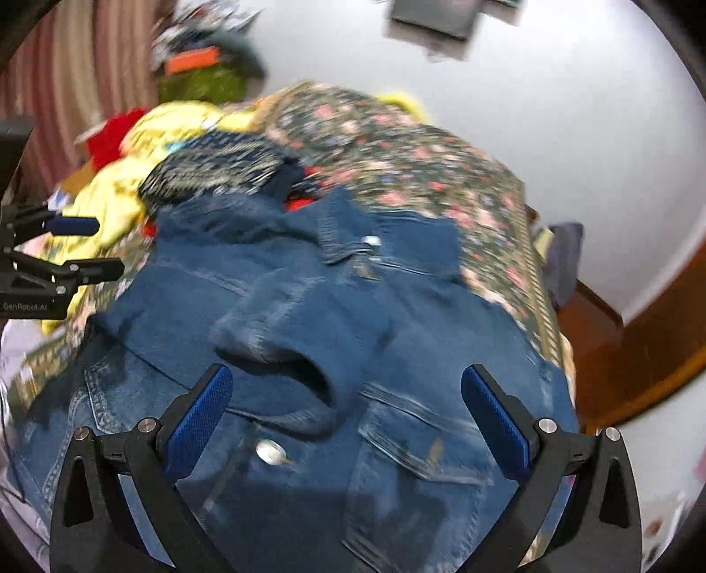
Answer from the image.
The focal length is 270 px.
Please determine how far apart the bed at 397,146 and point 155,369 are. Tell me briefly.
Around 63.8 cm, point to point.

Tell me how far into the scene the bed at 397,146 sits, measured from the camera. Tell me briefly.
Approximately 57.6 cm.

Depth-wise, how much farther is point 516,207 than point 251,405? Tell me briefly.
Just about 41.4 cm.

